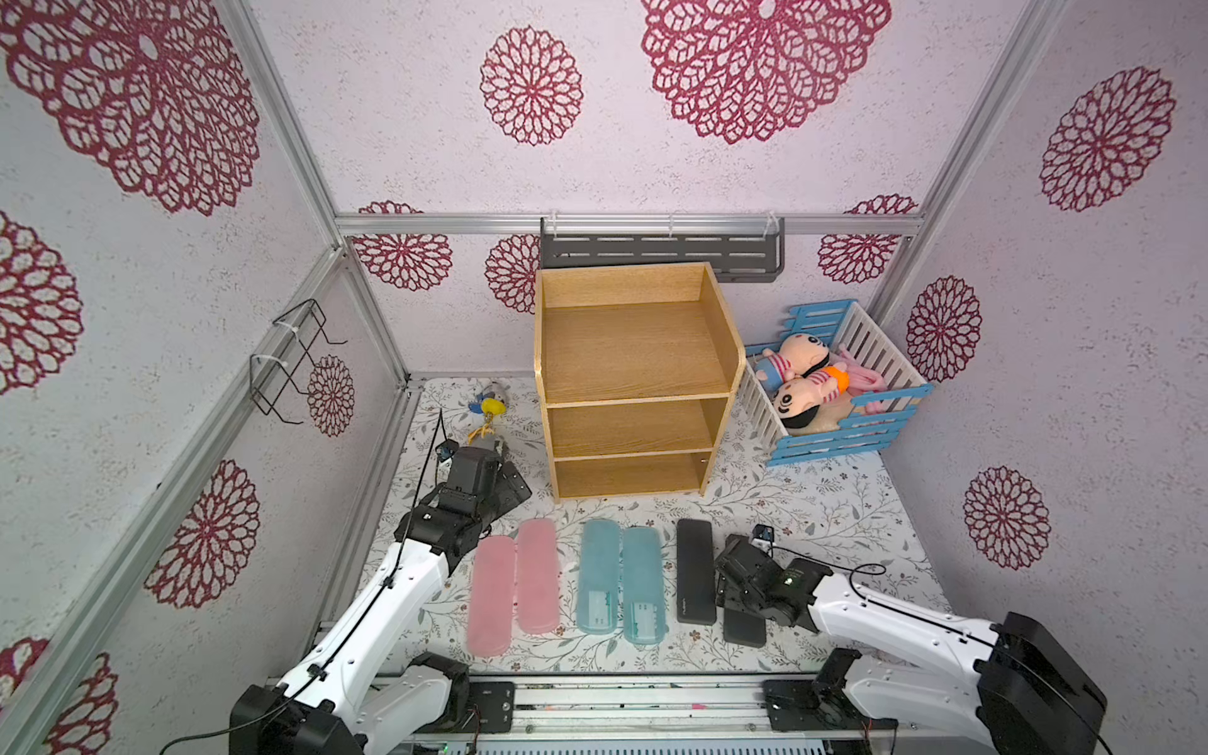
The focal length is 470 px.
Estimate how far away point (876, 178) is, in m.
0.908
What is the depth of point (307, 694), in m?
0.404
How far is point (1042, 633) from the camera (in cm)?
44.1
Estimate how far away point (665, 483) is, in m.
0.998
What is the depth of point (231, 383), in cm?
70.7
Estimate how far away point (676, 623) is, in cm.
84.4
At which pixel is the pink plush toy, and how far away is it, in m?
(862, 379), 1.052 m
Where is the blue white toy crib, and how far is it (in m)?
(833, 382), 0.997 m
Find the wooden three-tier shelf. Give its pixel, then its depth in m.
(640, 370), 0.805 m
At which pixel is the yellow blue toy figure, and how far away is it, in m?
(486, 402), 1.131 m
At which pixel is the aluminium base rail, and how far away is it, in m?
(700, 711), 0.760 m
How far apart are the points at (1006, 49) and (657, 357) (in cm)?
73.0
